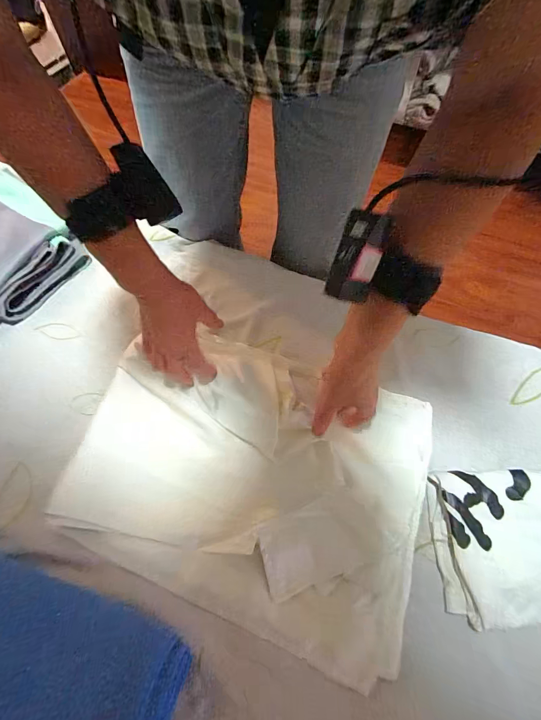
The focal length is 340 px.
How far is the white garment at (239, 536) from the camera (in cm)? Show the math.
Edges: (55, 484), (400, 663)
Physical span ≈ 43.9 cm
Apparent span = sqrt((400 - 55)^2 + (663 - 484)^2) = 389 px
Distance from the camera = focal length * physical span / apparent span = 340 * 43.9 / 389 = 38.4 cm
